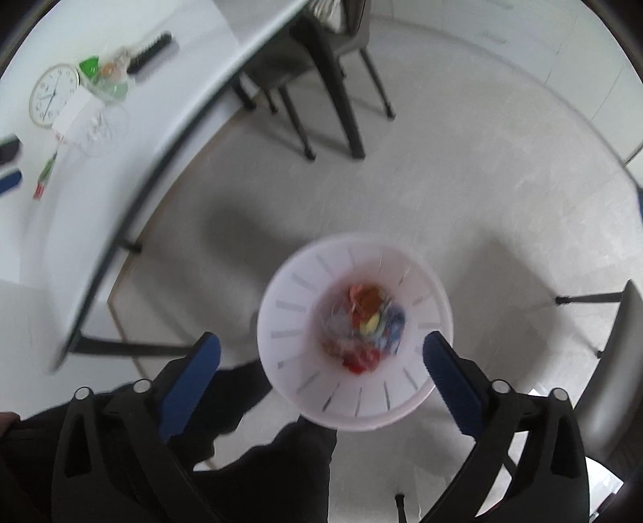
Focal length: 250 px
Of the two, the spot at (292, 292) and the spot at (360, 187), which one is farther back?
spot at (360, 187)
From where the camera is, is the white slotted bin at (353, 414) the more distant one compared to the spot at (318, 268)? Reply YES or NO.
NO
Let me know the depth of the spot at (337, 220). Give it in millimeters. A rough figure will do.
898
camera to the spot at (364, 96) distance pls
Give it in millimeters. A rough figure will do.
996
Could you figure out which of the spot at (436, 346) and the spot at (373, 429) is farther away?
spot at (373, 429)
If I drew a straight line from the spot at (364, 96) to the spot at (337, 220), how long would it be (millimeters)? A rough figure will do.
679
